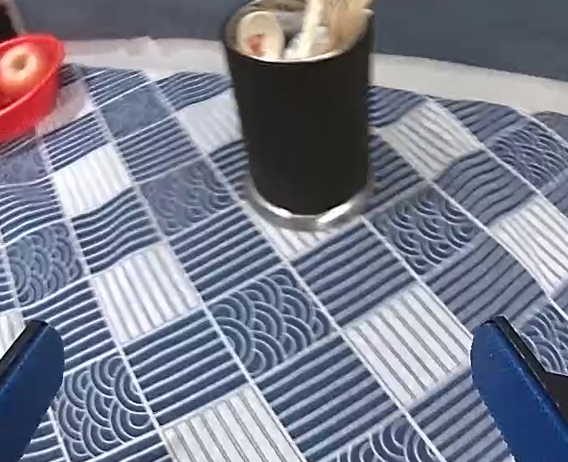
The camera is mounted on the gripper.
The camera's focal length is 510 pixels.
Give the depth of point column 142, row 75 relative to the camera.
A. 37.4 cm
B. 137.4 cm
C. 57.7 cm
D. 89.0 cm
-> C
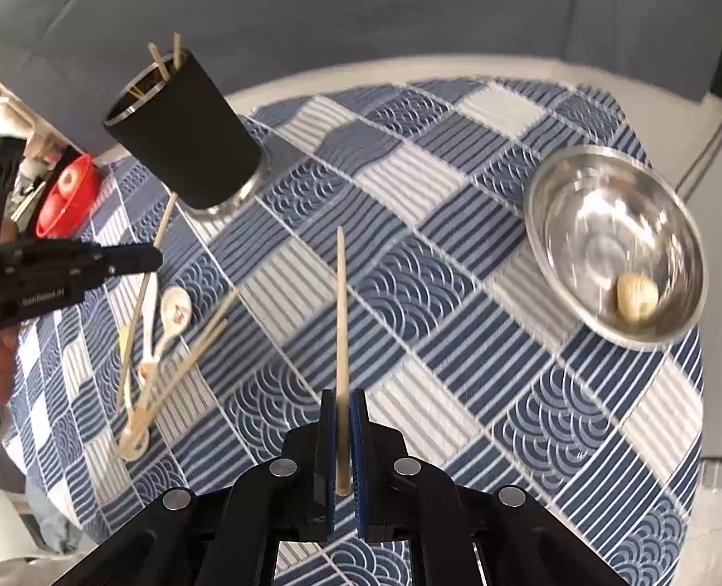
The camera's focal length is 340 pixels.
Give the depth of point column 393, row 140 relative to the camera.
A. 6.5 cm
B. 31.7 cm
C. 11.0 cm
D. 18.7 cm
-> B
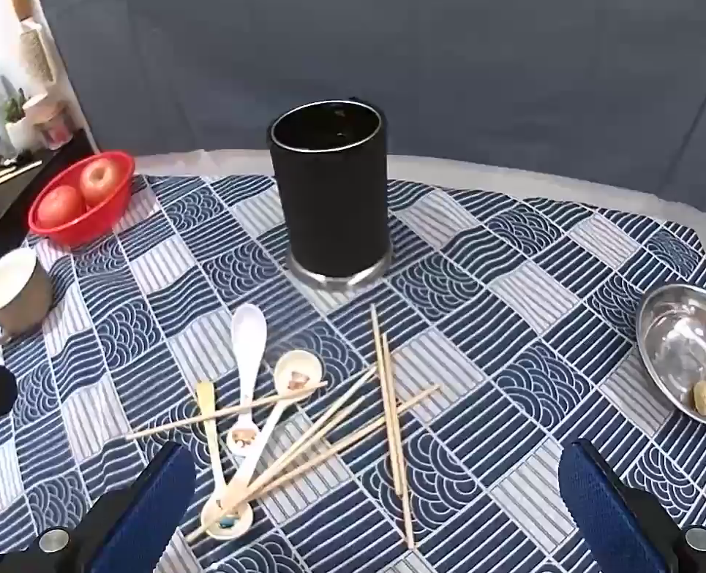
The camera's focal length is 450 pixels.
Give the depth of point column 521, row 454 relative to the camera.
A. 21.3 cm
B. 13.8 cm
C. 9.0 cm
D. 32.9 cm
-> D
